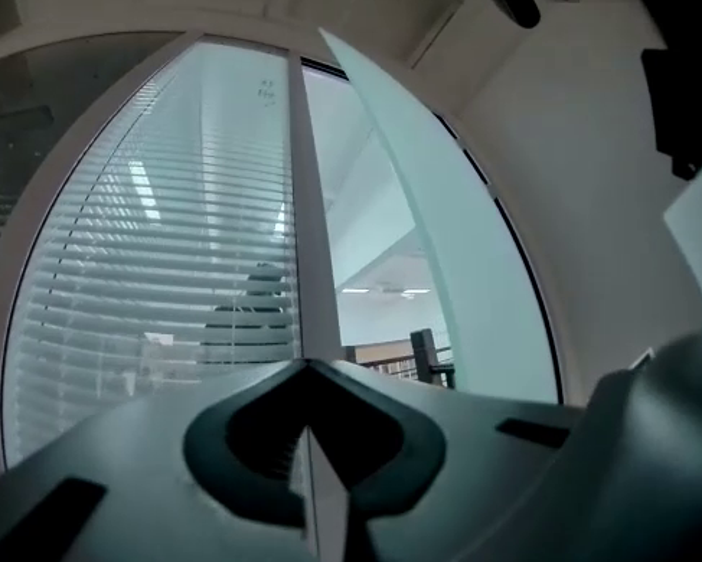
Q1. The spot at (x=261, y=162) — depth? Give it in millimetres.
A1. 310 mm.

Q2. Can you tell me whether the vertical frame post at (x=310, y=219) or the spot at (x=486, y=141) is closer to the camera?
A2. The vertical frame post at (x=310, y=219) is in front.

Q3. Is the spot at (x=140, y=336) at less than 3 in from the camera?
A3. No

